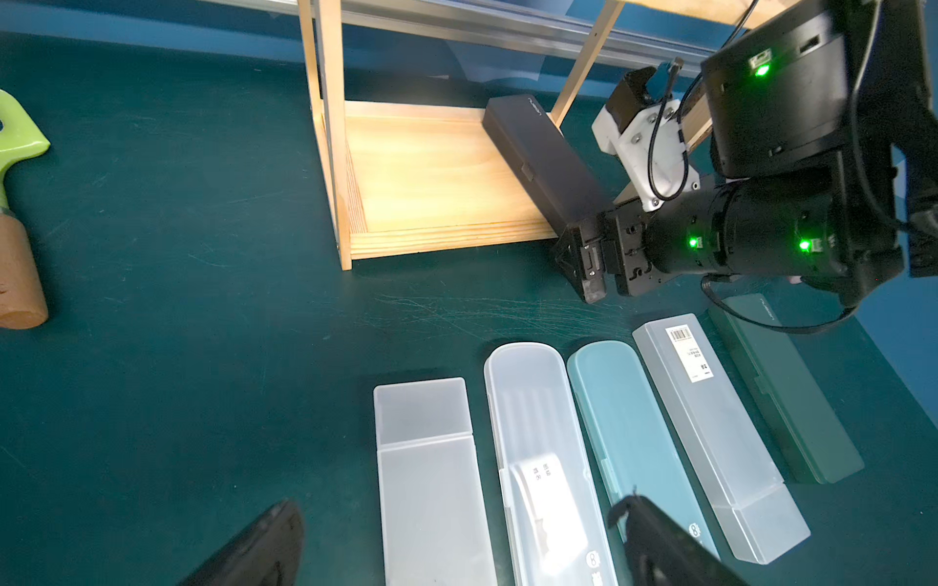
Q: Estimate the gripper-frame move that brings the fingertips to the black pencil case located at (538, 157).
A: 80 millimeters right, then 67 millimeters up, then 318 millimeters forward
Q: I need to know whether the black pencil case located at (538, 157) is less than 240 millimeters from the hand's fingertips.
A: Nope
